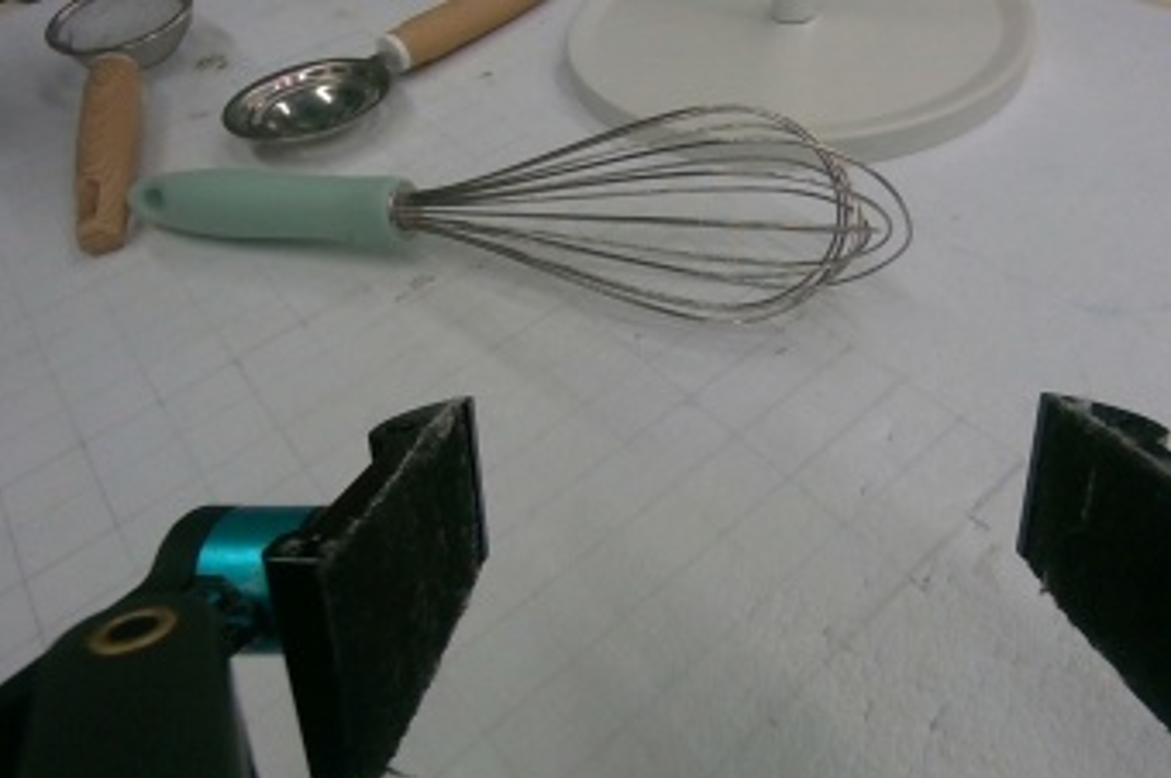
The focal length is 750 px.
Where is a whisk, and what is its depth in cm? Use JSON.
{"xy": [697, 215], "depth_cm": 26.9}
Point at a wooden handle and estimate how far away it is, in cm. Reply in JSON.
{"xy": [108, 122], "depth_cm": 30.8}
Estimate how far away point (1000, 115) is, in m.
0.29
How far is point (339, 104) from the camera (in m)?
0.32
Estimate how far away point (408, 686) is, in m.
0.08
